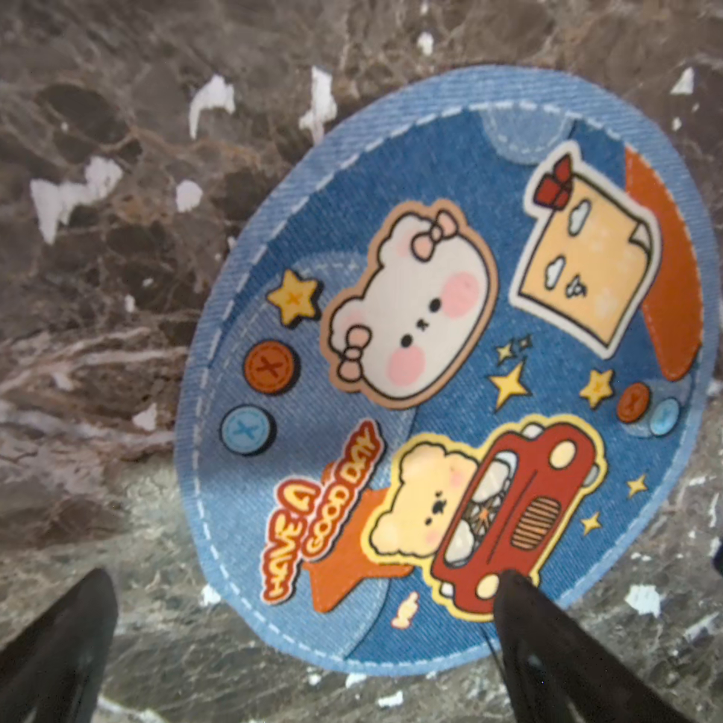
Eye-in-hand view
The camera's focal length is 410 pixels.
the blue-rimmed coaster span across - 18 cm
the blue-rimmed coaster camera depth - 12 cm
